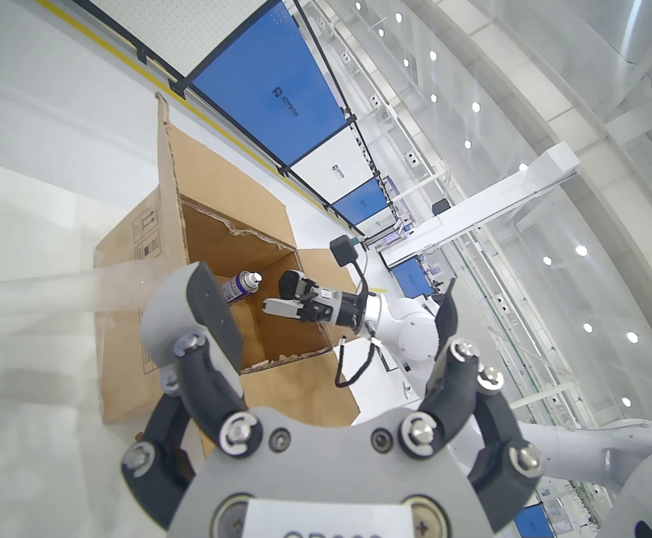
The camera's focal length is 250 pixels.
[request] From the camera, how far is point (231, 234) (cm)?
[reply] 39.3 centimeters.
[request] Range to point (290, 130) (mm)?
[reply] 2633 millimeters.
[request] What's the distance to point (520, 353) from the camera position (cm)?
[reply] 613.0 centimeters.
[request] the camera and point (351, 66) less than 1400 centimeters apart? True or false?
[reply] True.
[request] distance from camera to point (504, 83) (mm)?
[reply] 4519 millimeters.
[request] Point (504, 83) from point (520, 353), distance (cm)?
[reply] 631.6 centimeters.
